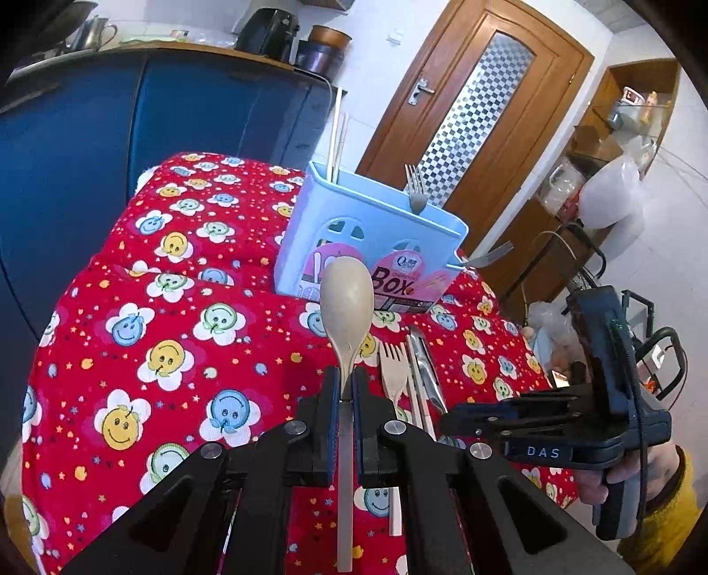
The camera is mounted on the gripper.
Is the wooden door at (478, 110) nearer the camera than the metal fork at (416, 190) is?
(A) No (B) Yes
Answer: (A)
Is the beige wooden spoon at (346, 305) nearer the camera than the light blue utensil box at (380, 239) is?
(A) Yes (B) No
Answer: (A)
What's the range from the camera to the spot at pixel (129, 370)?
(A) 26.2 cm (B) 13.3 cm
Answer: (B)
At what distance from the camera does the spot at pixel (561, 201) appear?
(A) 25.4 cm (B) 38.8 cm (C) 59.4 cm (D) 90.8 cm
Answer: (D)
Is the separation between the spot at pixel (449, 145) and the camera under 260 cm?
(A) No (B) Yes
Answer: (B)
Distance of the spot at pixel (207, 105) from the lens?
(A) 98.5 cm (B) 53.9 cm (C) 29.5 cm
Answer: (B)
